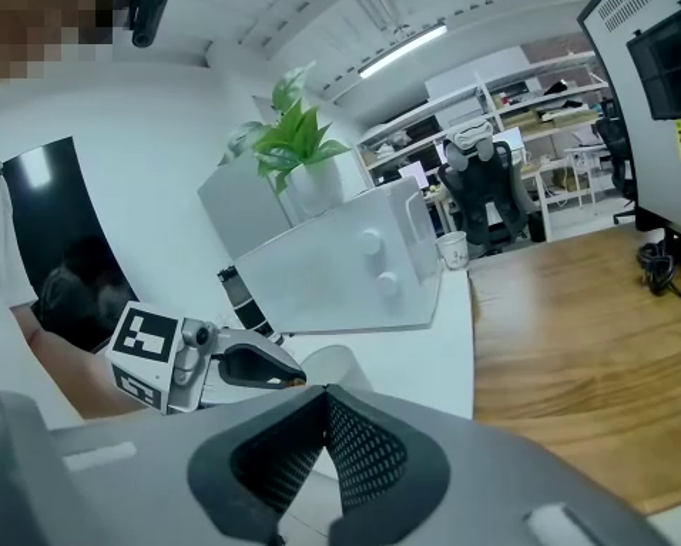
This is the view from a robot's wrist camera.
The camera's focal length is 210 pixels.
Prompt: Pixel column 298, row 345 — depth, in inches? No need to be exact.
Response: 20 in

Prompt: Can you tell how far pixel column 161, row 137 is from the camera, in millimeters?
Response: 908 mm

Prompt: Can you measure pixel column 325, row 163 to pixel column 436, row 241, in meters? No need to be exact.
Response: 0.34 m

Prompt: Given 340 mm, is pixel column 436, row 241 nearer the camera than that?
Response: no

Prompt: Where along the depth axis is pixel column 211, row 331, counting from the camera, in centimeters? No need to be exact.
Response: 21 cm

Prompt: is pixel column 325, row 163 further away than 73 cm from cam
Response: no

